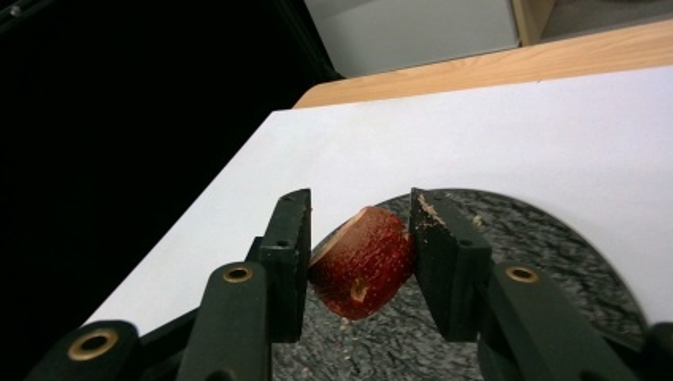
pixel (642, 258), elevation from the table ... 0 in
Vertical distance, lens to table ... 8 in
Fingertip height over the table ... 5 in
